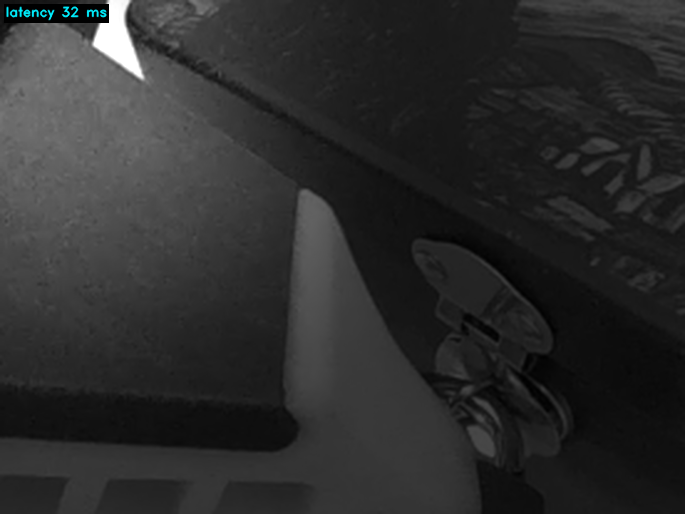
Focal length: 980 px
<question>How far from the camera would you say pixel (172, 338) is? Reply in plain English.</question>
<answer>In camera coordinates, pixel (172, 338) has a depth of 7.5 cm.</answer>
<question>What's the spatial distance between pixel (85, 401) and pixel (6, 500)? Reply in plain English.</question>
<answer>Pixel (6, 500) lies at a distance from pixel (85, 401) of about 1.8 cm.</answer>
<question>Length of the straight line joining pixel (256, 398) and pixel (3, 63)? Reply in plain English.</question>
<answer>Taking depth into account, pixel (256, 398) and pixel (3, 63) are 4.2 cm apart.</answer>
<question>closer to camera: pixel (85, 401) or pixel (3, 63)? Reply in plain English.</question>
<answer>Of pixel (85, 401) and pixel (3, 63), the camera is closer to pixel (85, 401).</answer>
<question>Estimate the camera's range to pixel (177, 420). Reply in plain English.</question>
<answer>Pixel (177, 420) appears at a camera distance of 7.3 cm.</answer>
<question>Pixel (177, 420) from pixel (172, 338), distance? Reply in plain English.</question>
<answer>The 3D distance between pixel (177, 420) and pixel (172, 338) comes to 0.6 cm.</answer>
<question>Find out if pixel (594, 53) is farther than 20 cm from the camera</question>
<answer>No.</answer>
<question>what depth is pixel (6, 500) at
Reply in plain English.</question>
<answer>From the viewpoint of this photo, pixel (6, 500) is 8.0 cm away.</answer>
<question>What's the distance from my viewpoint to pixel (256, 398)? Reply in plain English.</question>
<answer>Pixel (256, 398) lies at roughly 7.6 cm from the camera.</answer>
